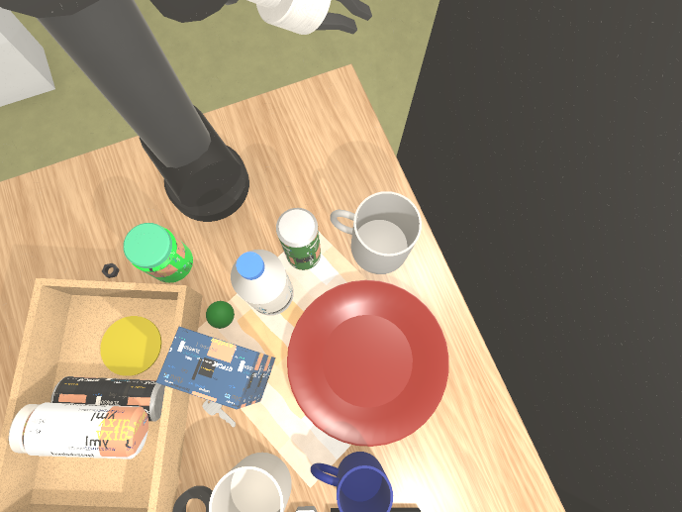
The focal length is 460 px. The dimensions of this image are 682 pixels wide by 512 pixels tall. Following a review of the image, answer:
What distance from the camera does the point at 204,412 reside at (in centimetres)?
64.5

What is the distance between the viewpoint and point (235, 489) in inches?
24.26

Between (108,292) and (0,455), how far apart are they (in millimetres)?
226

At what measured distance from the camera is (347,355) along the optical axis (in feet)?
2.173

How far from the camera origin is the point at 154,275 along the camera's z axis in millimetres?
639

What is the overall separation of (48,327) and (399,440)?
0.504 meters

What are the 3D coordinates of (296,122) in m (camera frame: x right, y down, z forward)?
(-0.074, -0.223, 0.765)

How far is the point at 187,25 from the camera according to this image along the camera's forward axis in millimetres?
1802

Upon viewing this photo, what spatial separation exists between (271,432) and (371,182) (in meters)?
0.407

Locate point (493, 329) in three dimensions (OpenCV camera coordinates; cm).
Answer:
(35.9, 17.2, 106.2)

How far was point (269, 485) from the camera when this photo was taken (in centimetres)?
61.8

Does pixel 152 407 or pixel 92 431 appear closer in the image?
pixel 92 431

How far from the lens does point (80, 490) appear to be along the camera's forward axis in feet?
2.018

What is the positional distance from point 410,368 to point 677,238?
1.193 feet

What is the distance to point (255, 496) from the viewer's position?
0.614 metres

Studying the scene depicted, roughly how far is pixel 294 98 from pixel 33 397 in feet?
1.916

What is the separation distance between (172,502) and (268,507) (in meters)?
0.126

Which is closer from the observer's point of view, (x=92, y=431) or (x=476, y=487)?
(x=92, y=431)

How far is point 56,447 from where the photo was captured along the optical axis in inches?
21.14

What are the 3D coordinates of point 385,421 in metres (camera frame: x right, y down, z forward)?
(0.062, 0.231, 0.632)
